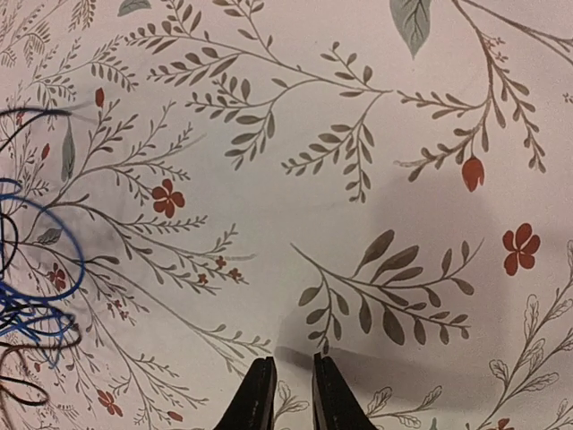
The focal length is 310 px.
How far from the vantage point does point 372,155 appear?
0.091 meters

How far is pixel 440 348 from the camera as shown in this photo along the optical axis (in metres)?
0.089

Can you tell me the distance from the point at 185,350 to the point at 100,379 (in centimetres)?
7.1

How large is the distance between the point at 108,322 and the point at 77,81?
0.120 metres

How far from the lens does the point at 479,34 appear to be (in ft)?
0.260

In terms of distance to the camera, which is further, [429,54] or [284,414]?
[429,54]

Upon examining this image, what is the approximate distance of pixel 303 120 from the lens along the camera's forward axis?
3.77 inches

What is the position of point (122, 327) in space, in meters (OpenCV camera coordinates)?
(-0.076, 0.052, 0.119)

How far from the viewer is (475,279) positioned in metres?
0.085

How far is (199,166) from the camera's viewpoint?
10.5cm

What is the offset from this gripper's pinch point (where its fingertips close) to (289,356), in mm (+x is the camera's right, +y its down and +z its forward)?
(-1, -1, 8)

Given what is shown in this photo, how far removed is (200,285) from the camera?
108 mm

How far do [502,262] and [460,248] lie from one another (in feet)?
0.056

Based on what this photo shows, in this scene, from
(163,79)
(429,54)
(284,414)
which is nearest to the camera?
(284,414)

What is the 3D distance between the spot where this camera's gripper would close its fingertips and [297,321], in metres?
0.017

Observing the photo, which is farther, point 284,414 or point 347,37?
point 347,37

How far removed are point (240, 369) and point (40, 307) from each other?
135 mm

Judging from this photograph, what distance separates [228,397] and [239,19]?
14.9 centimetres

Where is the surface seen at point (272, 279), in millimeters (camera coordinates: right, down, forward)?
(-5, 22, 101)

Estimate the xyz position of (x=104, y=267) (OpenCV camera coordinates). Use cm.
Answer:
(-8.3, 2.4, 11.9)

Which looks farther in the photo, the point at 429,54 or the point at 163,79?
the point at 163,79

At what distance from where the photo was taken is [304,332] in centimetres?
9.9

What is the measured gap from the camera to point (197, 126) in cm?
10.5

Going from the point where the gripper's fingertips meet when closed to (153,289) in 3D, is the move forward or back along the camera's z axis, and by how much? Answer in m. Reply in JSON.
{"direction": "forward", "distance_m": 0.020}

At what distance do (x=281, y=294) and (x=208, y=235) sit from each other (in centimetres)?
3.3

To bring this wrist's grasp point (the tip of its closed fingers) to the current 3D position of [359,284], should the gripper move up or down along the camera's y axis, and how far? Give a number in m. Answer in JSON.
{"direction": "up", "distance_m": 0.029}

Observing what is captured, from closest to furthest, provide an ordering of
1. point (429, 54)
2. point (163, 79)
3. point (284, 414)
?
1. point (284, 414)
2. point (429, 54)
3. point (163, 79)
